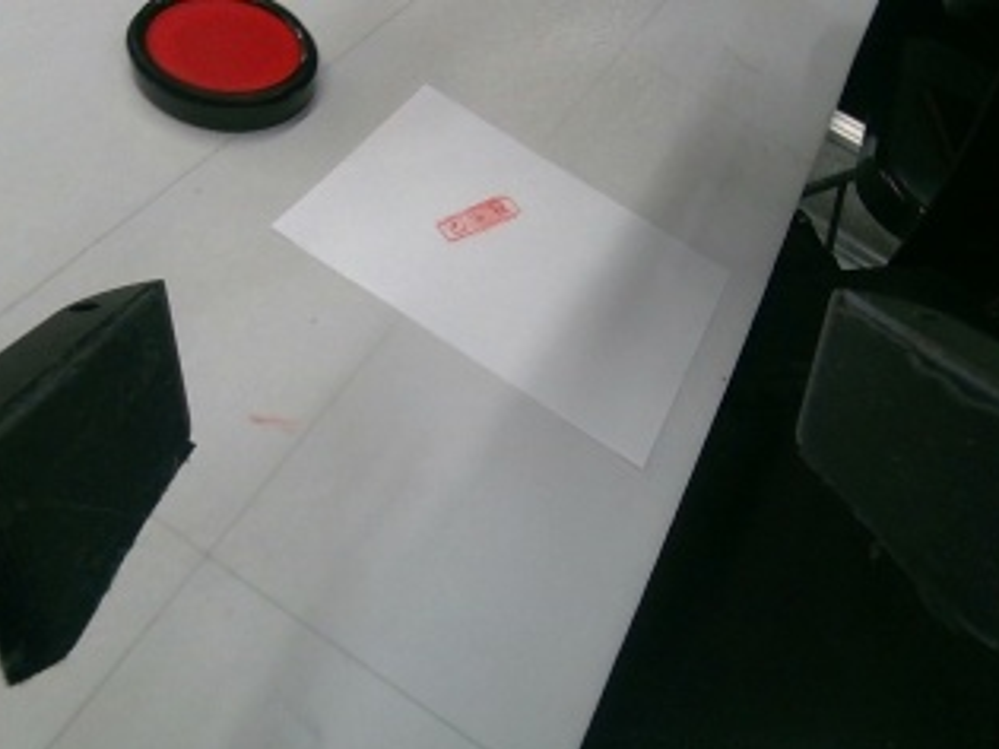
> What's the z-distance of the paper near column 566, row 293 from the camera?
25.0 cm from the camera.
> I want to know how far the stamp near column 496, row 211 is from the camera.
Depth: 26.2 cm.
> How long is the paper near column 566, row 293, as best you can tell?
Somewhere around 14.6 cm.
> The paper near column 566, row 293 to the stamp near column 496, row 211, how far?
It's about 4.3 cm.
